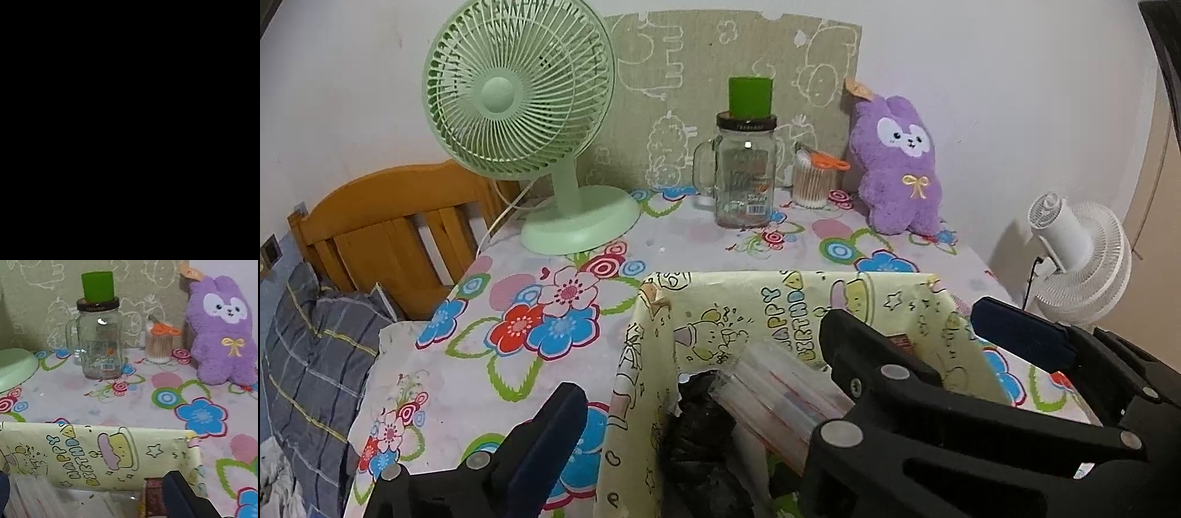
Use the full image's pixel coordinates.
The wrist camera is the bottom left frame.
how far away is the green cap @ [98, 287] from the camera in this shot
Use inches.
13.9
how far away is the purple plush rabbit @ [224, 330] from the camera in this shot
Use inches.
15.5
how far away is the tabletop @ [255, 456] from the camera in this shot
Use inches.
11.2
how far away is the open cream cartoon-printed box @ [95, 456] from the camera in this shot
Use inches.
7.8
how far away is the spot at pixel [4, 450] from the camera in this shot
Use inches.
8.0
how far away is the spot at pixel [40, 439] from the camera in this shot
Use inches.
7.5
